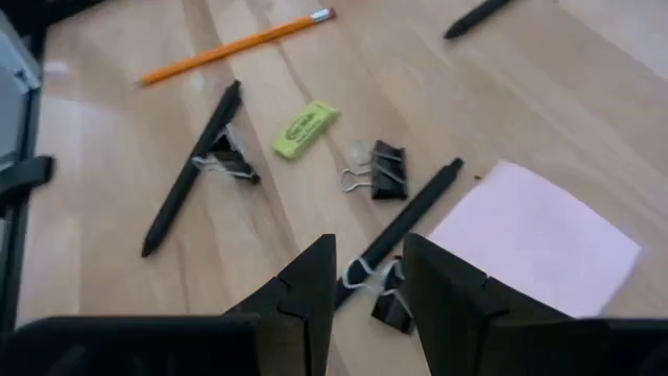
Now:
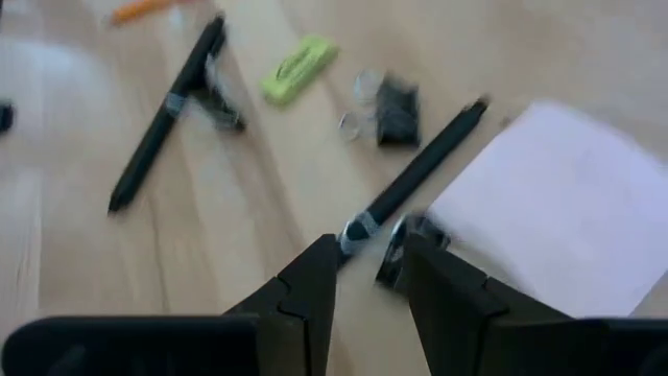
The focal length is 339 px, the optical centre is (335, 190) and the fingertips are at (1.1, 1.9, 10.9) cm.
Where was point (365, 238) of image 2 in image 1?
[363, 278]
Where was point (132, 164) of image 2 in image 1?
[161, 212]
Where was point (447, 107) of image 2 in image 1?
[430, 164]
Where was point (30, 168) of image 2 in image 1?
[70, 215]
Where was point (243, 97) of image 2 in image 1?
[258, 153]
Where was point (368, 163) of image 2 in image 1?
[365, 213]
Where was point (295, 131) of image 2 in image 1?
[303, 183]
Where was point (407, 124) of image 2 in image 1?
[397, 179]
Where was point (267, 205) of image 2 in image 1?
[279, 247]
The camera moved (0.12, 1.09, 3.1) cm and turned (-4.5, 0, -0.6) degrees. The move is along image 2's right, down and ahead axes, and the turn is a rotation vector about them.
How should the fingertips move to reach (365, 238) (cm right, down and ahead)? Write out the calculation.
Same point in image 1: (363, 278)
Lens distortion: small
Without the rotation = (363, 278) rotated by (4.5, 0, 0.6) degrees = (362, 250)
Shift in y = 250 - 238 = 12 px
Pixels from centre = 250 - 190 = 60 px
Depth = (focal length · move down - pixels from centre · move ahead) / shift = (339 · 1.09 - 60 · 3.1) / 12 = (369.51 - 186) / 12 = 183.51 / 12 = 15.3 cm
Right of the camera = (x - centre x) · depth / focal length = (365 - 335) · 15.3 / 339 = 1.4 cm
Down from the camera = (y - centre y) · depth / focal length = (238 - 190) · 15.3 / 339 = 2.2 cm
Offset = (right, down, depth) - fingertips = (1.4, 2.2, 15.3) - (1.1, 1.9, 10.9) = (0.3, 0.3, 4.4) cm
If I closed now, would that point be between the fingertips? no
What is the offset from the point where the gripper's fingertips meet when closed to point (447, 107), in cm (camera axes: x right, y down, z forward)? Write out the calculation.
Same point in image 1: (430, 164)
Lens distortion: small
Without the rotation = (430, 164) rotated by (4.5, 0, 0.6) degrees = (431, 138)
Shift in y = 138 - 107 = 31 px
Pixels from centre = 138 - 190 = -52 px
Depth = (focal length · move down - pixels from centre · move ahead) / shift = (339 · 1.09 - (-52) · 3.1) / 31 = (369.51 - (-161.2)) / 31 = 530.71 / 31 = 17.1 cm
Right of the camera = (x - centre x) · depth / focal length = (447 - 335) · 17.1 / 339 = 5.6 cm
Down from the camera = (y - centre y) · depth / focal length = (107 - 190) · 17.1 / 339 = -4.2 cm
Offset = (right, down, depth) - fingertips = (5.6, -4.2, 17.1) - (1.1, 1.9, 10.9) = (4.5, -6.1, 6.2) cm
If I closed now, would that point be between the fingertips? no
